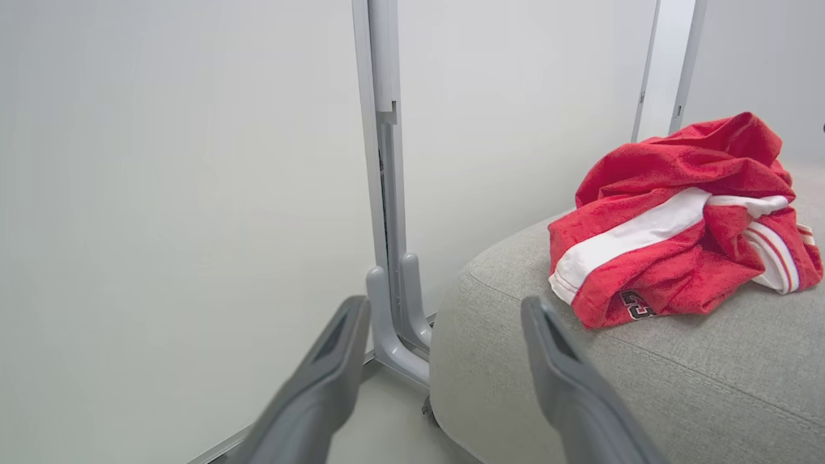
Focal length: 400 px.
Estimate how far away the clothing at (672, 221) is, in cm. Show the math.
Physical size ~ 15.7 cm
Edges: (652, 138), (695, 313)
Size in pixels = sqrt((695 - 652)**2 + (313 - 138)**2) = 180 px
Depth = focal length * physical size / size in pixels = 400 * 15.7 / 180 = 34.9 cm
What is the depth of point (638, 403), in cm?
31.8
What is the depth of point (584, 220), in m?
0.371
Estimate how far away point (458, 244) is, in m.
0.852
